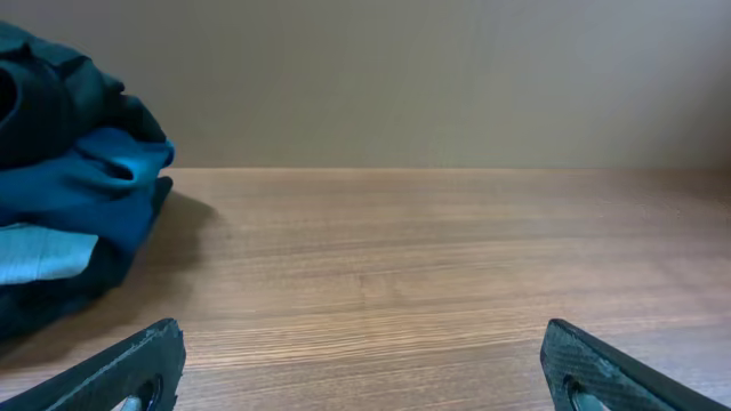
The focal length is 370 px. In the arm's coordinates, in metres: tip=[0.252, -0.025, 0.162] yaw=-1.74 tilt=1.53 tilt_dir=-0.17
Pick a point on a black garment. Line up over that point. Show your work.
Black garment: pixel (41, 97)
Spot straight below the gripper: below the image
Gap right in the image ~ -0.233 m
Gap up in the image ~ 0.198 m
Image right, in the arm's axes = (cos(yaw), sin(yaw)) = (cos(-1.74), sin(-1.74)) = (-0.168, -0.986)
Image up, in the arm's axes = (-sin(yaw), cos(yaw)) = (0.986, -0.168)
Move = gap right * image right + gap up * image up = -0.233 * (-0.168, -0.986) + 0.198 * (0.986, -0.168) = (0.234, 0.196) m
Goal = tip + move = (0.252, -0.025) + (0.234, 0.196) = (0.486, 0.171) m
Distance to move = sqrt(0.234**2 + 0.196**2) = 0.305 m
Lined up before the move (within 0.02 m)? 0.305 >= 0.02, so no
